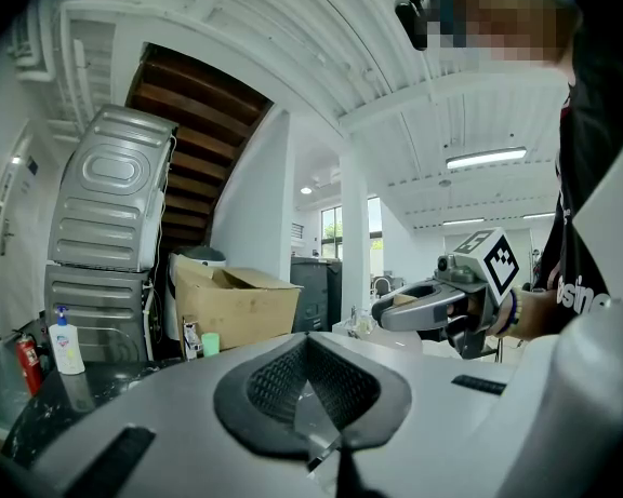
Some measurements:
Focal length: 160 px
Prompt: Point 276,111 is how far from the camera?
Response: 4.9 feet or so.

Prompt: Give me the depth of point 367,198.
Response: The camera is 6.2 feet from point 367,198.

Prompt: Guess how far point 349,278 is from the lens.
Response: Close to 5.5 feet.

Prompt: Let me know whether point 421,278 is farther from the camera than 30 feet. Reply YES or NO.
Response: NO

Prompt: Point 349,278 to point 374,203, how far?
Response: About 18.5 feet.

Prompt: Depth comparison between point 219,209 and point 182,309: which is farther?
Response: Point 219,209.

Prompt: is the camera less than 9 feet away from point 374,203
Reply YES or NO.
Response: NO

